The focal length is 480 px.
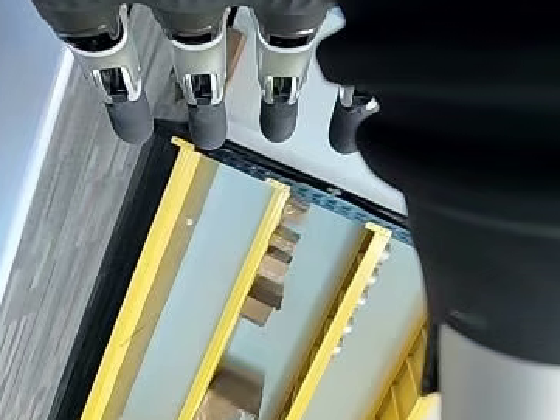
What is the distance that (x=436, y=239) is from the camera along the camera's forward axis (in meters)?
0.065

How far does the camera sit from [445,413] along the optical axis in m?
0.074

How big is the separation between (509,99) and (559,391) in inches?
1.43

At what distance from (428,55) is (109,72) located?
11.5cm

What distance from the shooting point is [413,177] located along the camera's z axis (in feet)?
0.207

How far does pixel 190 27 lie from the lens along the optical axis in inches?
5.21

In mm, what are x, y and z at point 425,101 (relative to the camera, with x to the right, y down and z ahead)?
(17, -12, 59)

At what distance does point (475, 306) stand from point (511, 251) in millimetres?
10

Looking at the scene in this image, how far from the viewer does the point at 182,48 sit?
15.1 centimetres

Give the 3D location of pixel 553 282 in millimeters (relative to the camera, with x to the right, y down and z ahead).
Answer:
(30, 8, 57)

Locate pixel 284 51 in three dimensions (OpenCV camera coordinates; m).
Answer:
(0.001, -0.048, 0.153)

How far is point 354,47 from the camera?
0.064 meters

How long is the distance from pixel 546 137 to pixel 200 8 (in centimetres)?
7.1

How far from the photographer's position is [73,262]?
1.339 meters

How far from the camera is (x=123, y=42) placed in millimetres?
136

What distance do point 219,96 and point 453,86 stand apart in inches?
5.21

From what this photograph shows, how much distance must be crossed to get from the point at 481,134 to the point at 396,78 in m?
0.012

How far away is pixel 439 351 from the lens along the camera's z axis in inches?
2.84
